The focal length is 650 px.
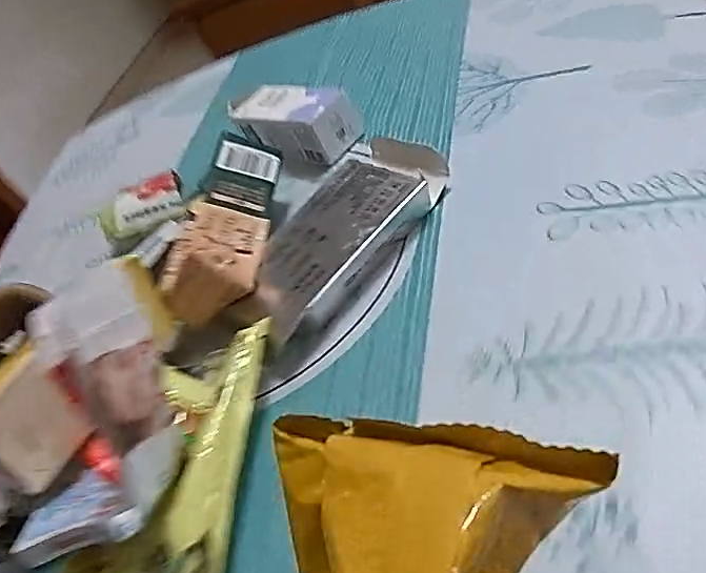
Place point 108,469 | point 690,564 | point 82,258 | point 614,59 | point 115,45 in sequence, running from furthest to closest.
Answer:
1. point 115,45
2. point 82,258
3. point 614,59
4. point 108,469
5. point 690,564

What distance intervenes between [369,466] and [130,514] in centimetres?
16.0

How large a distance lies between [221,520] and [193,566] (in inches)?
0.84

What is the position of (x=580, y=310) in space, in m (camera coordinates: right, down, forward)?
(0.091, 0.007, 0.248)

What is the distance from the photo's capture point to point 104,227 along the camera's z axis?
0.42 metres

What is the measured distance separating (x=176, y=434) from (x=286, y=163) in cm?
21.8

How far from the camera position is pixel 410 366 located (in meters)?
0.27

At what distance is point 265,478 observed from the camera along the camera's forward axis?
26.1 centimetres

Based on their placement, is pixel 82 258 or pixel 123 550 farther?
pixel 82 258

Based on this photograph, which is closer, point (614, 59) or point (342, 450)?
point (342, 450)

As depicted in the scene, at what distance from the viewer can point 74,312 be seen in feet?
0.68

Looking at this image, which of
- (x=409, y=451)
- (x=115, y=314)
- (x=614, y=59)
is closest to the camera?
(x=409, y=451)

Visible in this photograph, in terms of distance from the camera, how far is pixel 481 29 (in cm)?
43.4

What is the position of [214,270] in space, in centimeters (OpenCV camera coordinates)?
(-6.5, -0.9, 30.0)

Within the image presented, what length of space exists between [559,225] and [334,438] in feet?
0.68

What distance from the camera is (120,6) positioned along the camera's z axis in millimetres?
2804

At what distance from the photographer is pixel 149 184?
0.43 metres

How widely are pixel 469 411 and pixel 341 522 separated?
0.15 metres

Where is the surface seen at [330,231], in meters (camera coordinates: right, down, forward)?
(-0.011, -0.027, 0.311)

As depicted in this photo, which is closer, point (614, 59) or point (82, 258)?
point (614, 59)

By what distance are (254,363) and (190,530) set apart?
7.6 cm

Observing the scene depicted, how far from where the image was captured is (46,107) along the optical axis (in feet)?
7.88

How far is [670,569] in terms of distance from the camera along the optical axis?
17.0cm
